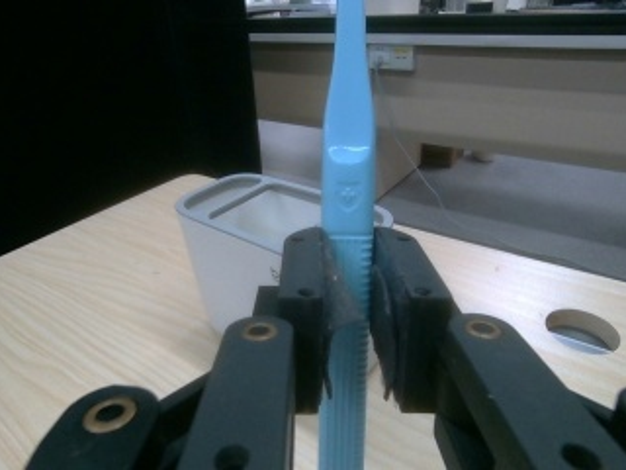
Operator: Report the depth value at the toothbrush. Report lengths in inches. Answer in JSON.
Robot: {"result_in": 3.7}
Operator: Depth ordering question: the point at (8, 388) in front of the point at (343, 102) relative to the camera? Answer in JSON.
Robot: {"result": false}
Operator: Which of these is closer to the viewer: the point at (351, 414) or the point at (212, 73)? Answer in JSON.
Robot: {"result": "point at (351, 414)"}
